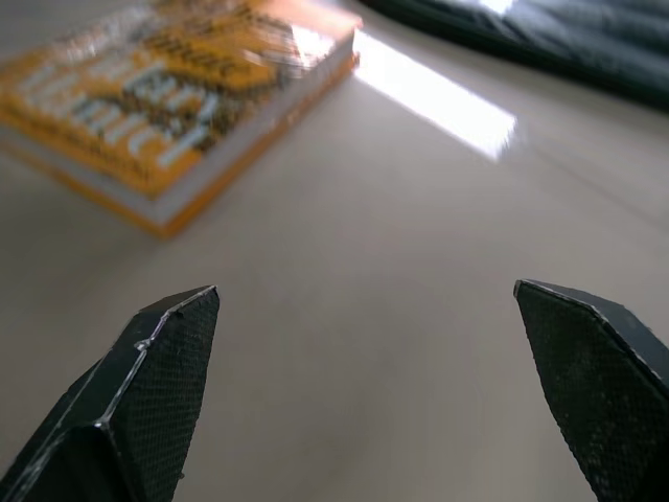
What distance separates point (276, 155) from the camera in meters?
0.23

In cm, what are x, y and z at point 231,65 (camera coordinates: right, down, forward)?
(-5.7, -10.9, 24.1)

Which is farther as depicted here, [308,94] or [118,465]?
[308,94]

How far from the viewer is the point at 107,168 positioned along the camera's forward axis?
0.18 m

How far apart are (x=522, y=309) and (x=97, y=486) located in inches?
3.52

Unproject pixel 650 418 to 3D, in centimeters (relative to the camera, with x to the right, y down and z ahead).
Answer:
(4.7, 2.5, 6.0)

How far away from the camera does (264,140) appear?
23.1 centimetres

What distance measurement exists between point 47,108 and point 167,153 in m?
0.07

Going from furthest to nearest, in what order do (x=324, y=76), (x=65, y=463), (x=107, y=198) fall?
(x=324, y=76), (x=107, y=198), (x=65, y=463)

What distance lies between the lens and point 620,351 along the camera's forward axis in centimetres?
6.4

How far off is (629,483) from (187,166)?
0.18m

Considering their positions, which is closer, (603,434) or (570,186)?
(603,434)

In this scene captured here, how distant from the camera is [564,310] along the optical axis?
78mm

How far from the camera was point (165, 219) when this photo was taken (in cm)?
18.4

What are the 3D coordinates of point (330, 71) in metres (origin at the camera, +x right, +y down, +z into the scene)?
(0.001, -0.119, 0.273)

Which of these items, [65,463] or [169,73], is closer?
[65,463]

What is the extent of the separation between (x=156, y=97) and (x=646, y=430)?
23.6 cm

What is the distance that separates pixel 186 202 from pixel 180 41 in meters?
0.12

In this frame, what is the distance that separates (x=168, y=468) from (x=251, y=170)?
17.2cm

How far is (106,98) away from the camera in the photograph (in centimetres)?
21.5

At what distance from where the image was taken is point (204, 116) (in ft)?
0.70

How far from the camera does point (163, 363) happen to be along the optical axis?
7.0cm

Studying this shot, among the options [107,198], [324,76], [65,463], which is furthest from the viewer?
[324,76]
